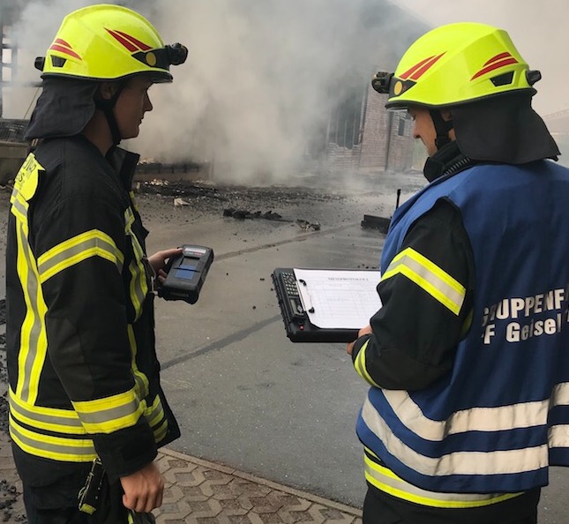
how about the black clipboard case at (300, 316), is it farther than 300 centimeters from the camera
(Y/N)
N

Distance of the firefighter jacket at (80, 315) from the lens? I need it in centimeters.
199.1

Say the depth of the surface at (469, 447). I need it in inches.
79.8

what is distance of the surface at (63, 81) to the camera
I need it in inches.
84.3

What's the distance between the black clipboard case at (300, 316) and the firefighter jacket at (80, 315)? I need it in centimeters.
60.8

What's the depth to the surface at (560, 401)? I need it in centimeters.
214.6

